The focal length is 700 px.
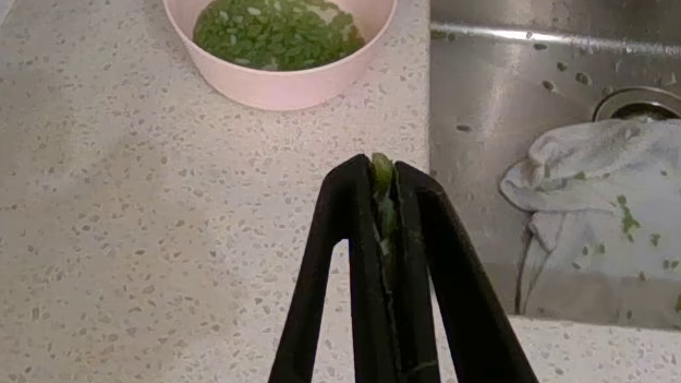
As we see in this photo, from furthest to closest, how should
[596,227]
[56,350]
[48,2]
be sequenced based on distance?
[596,227], [48,2], [56,350]

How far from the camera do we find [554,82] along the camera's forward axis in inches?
25.15

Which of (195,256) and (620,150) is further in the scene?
(620,150)

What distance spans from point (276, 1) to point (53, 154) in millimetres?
147

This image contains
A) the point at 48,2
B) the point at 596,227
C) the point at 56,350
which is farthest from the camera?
the point at 596,227

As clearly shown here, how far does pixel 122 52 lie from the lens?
14.99 inches

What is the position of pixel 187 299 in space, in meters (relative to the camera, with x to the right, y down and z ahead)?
(-0.068, 0.048, 0.308)

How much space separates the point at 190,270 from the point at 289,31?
5.80 inches

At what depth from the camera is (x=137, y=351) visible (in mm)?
295

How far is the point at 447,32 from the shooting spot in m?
0.66

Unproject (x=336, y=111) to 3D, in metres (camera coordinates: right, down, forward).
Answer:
(-0.003, -0.041, 0.365)

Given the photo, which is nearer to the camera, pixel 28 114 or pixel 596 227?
pixel 28 114

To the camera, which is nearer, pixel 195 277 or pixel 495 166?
pixel 195 277

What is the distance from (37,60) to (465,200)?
345 millimetres

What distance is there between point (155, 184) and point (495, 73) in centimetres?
39.6

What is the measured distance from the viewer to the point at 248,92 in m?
0.34

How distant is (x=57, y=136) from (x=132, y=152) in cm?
4.0

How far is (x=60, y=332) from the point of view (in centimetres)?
29.7

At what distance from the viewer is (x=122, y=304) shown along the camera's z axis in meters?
0.30

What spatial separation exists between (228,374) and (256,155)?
11.1cm

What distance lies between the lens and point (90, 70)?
14.70 inches

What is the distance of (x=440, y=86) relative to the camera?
63.6cm

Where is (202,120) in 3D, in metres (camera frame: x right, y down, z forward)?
(-0.071, -0.036, 0.359)
